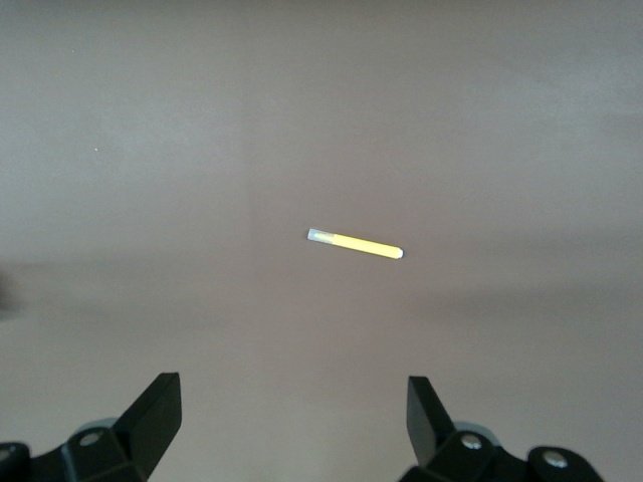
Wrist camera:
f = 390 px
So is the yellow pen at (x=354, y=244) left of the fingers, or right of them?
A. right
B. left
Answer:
A
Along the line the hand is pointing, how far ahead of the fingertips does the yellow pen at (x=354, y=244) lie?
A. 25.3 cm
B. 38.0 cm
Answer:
B
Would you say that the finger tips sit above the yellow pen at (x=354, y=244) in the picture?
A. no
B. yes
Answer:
A
